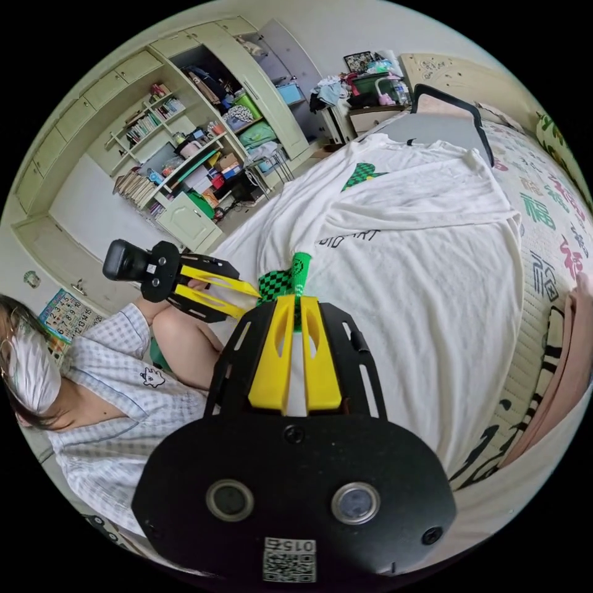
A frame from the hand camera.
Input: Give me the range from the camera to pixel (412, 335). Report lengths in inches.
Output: 7.0 in
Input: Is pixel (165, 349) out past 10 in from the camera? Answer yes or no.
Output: yes
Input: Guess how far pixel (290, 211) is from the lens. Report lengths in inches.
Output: 15.4 in
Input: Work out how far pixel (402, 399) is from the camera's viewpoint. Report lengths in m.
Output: 0.149 m
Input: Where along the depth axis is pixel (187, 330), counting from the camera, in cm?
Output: 48.6 cm
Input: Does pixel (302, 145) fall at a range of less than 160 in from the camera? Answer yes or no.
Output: yes
